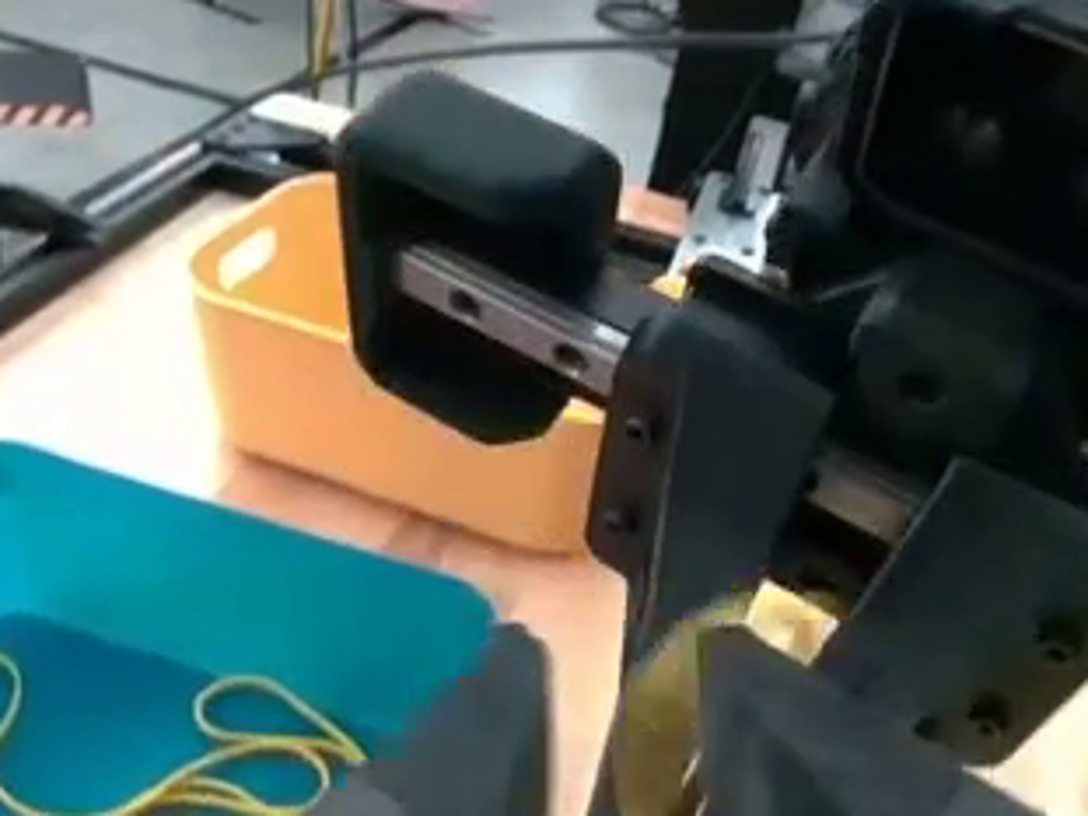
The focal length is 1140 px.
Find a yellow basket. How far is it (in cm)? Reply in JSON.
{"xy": [309, 415], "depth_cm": 45.1}
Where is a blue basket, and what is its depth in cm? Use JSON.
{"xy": [29, 555], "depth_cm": 37.8}
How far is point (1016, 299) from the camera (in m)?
0.15
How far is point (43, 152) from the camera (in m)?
2.62
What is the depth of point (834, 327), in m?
0.16
